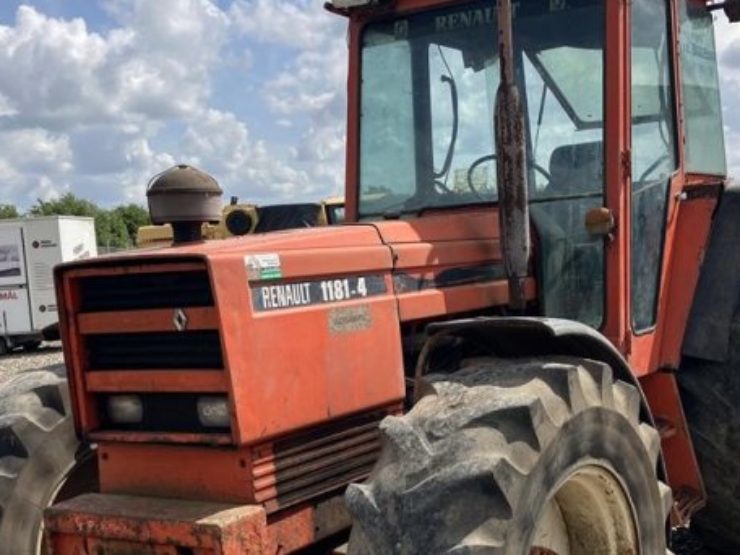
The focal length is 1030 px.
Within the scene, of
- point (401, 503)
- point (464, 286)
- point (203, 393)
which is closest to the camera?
point (401, 503)

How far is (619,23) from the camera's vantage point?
422 centimetres

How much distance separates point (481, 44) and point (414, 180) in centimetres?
64

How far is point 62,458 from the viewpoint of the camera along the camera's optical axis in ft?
12.4

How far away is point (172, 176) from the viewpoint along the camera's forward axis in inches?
152

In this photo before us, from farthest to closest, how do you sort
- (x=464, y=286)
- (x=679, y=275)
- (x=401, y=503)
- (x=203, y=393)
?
(x=679, y=275) > (x=464, y=286) > (x=203, y=393) > (x=401, y=503)

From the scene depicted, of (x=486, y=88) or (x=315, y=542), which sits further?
(x=486, y=88)

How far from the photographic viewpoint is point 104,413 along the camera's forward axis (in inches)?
139

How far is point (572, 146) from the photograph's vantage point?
4.32 metres

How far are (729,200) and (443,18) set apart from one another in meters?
1.63

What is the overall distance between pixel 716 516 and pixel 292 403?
2.53 meters

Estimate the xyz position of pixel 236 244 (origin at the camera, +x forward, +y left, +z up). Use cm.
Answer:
(351, 45, 11)

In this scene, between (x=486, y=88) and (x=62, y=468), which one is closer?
(x=62, y=468)

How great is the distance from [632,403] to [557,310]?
90cm

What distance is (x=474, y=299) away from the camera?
4.02m

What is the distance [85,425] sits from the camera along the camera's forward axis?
11.5ft

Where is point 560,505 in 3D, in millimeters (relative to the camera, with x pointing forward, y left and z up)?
(3425, -647, -773)

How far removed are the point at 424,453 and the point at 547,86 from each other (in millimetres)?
2083

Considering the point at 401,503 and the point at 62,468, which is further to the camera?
the point at 62,468

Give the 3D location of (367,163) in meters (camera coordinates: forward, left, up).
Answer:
(4.72, 0.01, 0.52)

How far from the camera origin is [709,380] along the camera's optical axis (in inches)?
183

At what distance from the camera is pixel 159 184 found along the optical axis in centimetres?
383

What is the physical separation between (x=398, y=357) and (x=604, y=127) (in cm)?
139
